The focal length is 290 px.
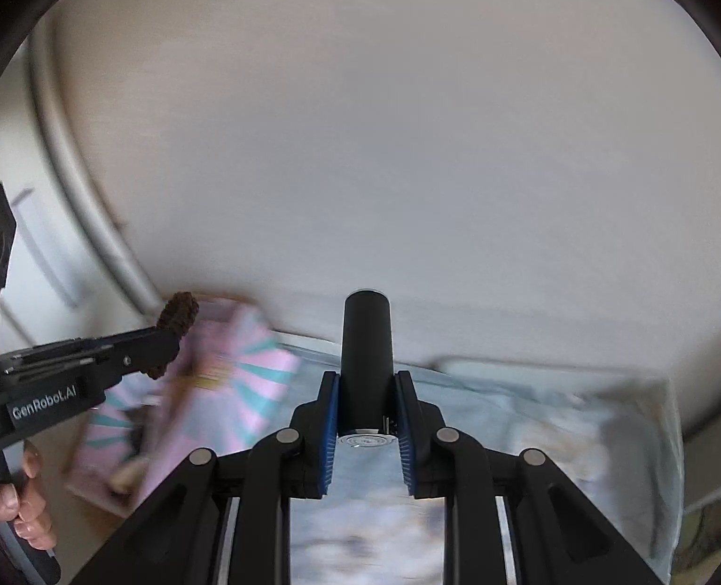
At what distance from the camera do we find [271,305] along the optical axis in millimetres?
313

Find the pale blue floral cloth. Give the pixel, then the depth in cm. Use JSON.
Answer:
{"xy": [530, 433], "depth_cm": 24.0}

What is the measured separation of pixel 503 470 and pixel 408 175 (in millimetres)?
167

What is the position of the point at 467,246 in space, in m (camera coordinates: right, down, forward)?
(0.075, -0.033, 0.193)

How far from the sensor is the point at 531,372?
25.4cm

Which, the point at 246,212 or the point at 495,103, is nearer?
the point at 495,103

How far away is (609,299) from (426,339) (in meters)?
0.18

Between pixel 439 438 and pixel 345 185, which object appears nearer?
pixel 439 438

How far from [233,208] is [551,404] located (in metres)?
0.38

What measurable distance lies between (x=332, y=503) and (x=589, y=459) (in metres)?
0.28

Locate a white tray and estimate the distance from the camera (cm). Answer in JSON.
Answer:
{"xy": [555, 378], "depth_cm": 25.0}

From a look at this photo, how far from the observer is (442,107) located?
5.36 inches

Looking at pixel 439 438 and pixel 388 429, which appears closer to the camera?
pixel 439 438

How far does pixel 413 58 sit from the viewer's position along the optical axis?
121 millimetres

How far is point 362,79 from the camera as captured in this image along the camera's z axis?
0.452 ft

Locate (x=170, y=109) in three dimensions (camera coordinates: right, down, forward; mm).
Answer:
(-165, -161, 171)

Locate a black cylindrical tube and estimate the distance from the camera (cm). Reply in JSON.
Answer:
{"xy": [367, 357], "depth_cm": 11.8}

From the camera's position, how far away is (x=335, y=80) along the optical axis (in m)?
0.14

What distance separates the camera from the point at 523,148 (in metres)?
0.13

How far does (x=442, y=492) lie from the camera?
0.06 m
